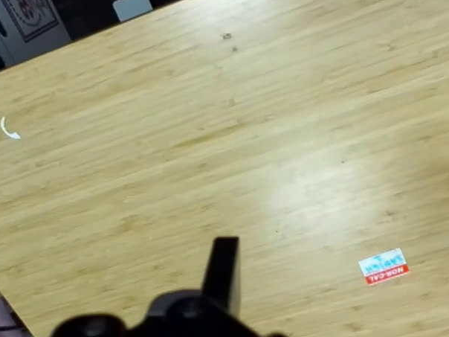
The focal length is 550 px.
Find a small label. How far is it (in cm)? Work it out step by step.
Pixel: (383, 267)
Edges: (363, 273), (405, 259)
Size in pixels = √((405 - 363)² + (273 - 259)²) = 44 px
Physical size ≈ 5.2 cm
Distance from the camera = focal length · physical size / size in pixels = 550 · 5.2 / 44 = 65.0 cm
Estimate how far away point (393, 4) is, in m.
0.50
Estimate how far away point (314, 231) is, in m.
0.62
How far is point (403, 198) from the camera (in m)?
0.60
